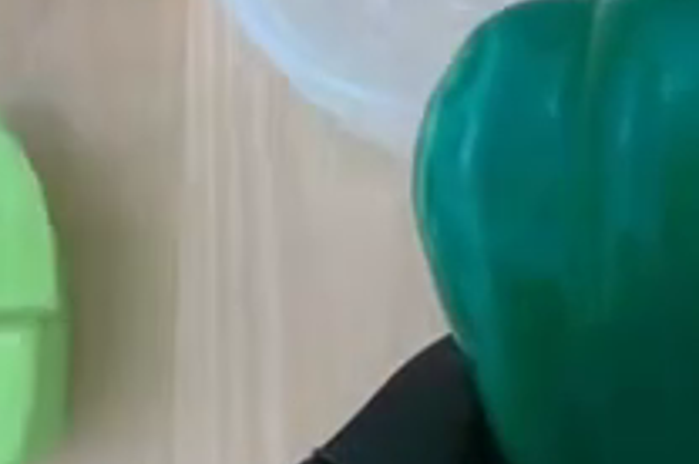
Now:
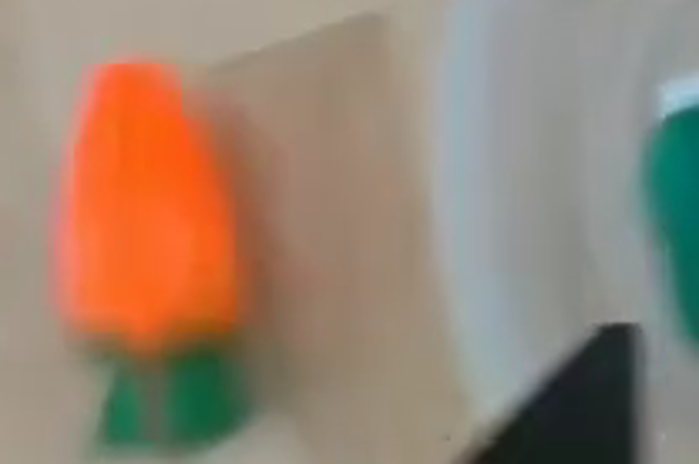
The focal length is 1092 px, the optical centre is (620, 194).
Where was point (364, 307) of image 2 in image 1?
out of view
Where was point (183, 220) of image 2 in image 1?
out of view
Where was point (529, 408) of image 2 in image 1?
on the gripper
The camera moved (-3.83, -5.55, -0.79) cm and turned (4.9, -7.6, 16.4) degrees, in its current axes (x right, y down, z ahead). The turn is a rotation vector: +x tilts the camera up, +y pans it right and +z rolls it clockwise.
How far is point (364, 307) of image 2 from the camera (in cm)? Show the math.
Match in image 1: out of view, so can't triangulate
Estimated depth ≈ 26.0 cm
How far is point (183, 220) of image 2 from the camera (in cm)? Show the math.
Match in image 1: out of view, so can't triangulate
Estimated depth ≈ 23.8 cm
